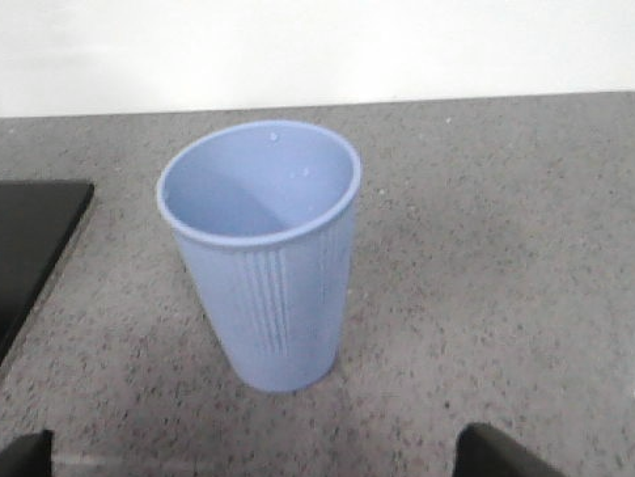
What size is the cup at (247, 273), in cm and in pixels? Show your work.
True size ≈ 11.8 cm
Endpoints: (236, 373), (266, 120)
Apparent size = sqrt((266 - 236)^2 + (373 - 120)^2) = 255 px
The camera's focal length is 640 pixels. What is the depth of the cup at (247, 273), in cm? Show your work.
Depth = focal length * true size / apparent size = 640 * 11.8 / 255 = 29.6 cm
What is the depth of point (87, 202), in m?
0.437
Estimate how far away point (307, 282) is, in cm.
25.1
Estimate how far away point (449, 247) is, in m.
0.367
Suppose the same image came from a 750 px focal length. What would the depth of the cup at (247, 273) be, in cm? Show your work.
Depth = focal length * true size / apparent size = 750 * 11.8 / 255 = 34.7 cm
